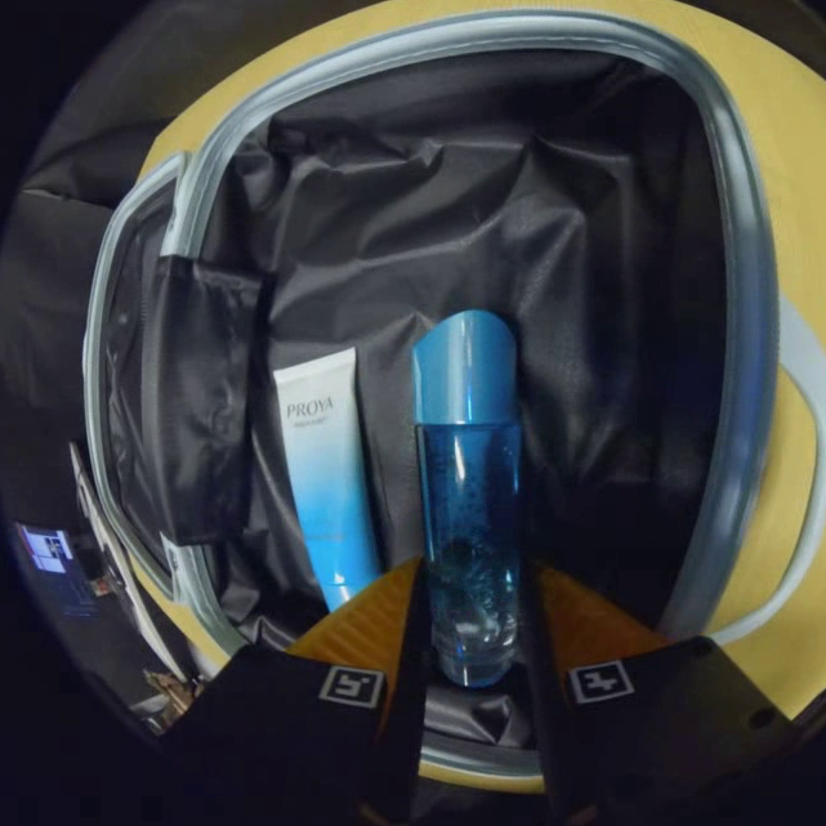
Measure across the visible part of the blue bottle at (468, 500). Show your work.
Physical size ≈ 3.3 cm
Opposite edges: (423, 503), (520, 498)
Apparent size = √((520 − 423)² + (503 − 498)²) = 97 px
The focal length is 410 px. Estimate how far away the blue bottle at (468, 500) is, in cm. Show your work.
Distance from the camera = focal length × physical size ÷ apparent size = 410 × 3.3 ÷ 97 = 13.9 cm
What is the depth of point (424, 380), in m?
0.134
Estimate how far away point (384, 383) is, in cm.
17.1
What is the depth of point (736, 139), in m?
0.081
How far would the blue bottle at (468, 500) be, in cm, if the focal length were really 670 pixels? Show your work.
Distance from the camera = focal length × physical size ÷ apparent size = 670 × 3.3 ÷ 97 = 22.8 cm
